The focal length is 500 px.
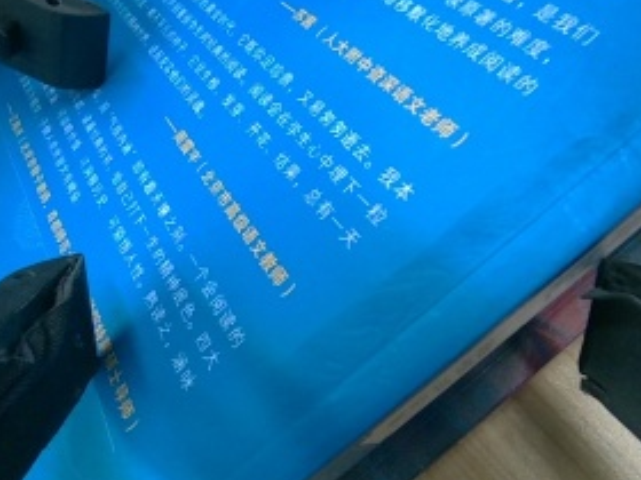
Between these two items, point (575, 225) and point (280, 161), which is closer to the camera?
point (575, 225)

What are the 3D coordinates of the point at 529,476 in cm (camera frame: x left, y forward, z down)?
(-6.0, 14.6, 6.8)

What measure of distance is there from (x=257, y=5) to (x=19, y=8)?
5.3cm

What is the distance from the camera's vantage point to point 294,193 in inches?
3.50

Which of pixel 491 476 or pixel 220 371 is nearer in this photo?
pixel 220 371

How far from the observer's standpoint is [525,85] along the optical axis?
79mm

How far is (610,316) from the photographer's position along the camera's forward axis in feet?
0.256

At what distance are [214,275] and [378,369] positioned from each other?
0.035 m

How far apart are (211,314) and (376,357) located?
1.20 inches

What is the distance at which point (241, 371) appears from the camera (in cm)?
8.0

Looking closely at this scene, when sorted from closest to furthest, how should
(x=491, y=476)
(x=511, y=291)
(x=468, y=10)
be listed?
(x=511, y=291), (x=468, y=10), (x=491, y=476)

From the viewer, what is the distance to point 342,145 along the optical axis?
0.088 meters

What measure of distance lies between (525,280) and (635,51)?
3.8 cm

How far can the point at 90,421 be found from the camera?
0.079 meters

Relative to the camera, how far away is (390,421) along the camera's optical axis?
6.8cm

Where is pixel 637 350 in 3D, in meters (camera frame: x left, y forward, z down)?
(-0.046, 0.074, 0.016)

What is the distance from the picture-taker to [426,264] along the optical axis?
0.247 feet

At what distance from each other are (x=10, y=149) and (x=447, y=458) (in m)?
0.157

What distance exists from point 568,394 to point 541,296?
10.4 cm

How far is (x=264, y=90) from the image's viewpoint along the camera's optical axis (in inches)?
3.99

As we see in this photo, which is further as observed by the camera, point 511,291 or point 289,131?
point 289,131

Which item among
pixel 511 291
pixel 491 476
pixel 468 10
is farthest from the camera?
pixel 491 476

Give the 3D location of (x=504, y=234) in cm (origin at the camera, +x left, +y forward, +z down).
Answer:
(-2.6, 7.3, -0.1)
